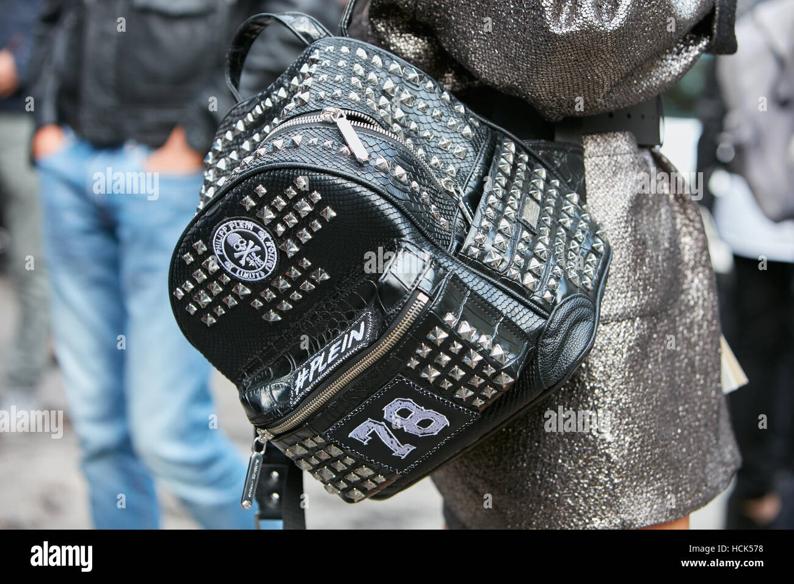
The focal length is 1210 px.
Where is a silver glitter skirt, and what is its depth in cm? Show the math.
Position in the image: (623, 383)
Edges: (569, 527), (671, 168)
Size in pixels = √((671 - 569)² + (527 - 168)²) = 373 px
Actual size ≈ 35.6 cm
Distance from the camera = focal length · actual size / size in pixels = 1210 · 35.6 / 373 = 115.5 cm
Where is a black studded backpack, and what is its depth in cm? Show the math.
Position in the image: (383, 267)
Edges: (256, 16), (471, 446)
Size in pixels = √((471 - 256)² + (446 - 16)²) = 481 px
Actual size ≈ 40.3 cm
Distance from the camera = focal length · actual size / size in pixels = 1210 · 40.3 / 481 = 101.4 cm
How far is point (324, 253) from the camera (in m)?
0.992
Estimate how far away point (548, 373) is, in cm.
102.7
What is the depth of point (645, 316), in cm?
113.7
